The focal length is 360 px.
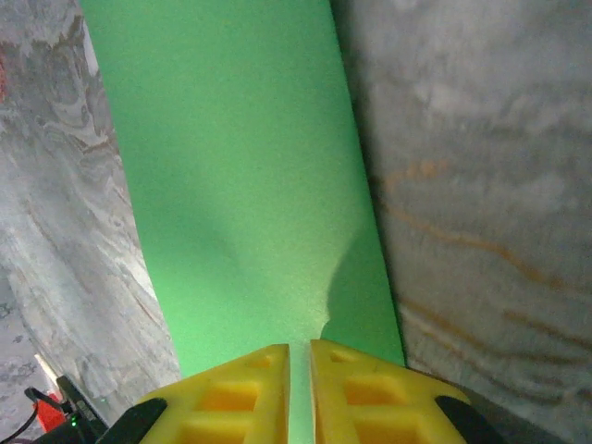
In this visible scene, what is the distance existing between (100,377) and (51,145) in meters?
0.207

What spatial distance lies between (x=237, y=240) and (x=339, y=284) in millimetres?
36

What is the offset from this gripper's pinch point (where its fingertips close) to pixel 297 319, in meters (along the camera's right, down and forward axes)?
(-0.001, -0.010, 0.002)

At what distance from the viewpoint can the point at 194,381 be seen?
0.071 metres

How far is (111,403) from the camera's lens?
30.7 cm

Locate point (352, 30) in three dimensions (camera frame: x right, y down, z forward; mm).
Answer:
(9, -32, 61)

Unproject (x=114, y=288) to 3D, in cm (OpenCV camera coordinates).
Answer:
(-9.9, 3.6, 19.5)

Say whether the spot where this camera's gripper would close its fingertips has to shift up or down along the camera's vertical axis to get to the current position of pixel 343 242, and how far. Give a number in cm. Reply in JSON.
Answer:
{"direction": "up", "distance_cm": 3.1}

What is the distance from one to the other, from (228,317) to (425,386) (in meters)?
0.072

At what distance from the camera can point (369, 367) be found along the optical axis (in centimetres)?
7.4

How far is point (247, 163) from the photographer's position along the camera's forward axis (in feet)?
0.296

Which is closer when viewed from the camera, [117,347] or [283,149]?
[283,149]

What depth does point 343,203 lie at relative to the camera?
73 mm

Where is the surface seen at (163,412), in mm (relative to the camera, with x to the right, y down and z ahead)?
(-23, 32, 61)

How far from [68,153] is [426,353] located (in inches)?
7.28

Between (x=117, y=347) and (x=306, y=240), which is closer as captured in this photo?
(x=306, y=240)

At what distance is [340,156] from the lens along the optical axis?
7.1 centimetres

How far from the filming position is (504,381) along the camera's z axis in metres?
0.062

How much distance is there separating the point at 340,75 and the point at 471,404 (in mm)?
66

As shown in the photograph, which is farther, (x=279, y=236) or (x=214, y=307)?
(x=214, y=307)

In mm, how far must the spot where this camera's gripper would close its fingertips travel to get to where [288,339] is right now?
9

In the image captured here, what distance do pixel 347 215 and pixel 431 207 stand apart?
0.018 meters

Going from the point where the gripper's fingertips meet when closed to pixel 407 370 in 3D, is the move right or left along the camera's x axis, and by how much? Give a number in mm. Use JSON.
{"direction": "right", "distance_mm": 21}

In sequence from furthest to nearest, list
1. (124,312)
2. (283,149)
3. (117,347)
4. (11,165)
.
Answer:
1. (11,165)
2. (117,347)
3. (124,312)
4. (283,149)

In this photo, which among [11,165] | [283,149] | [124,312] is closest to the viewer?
[283,149]

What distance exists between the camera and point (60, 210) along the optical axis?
0.720 ft

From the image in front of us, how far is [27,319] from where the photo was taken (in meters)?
0.537
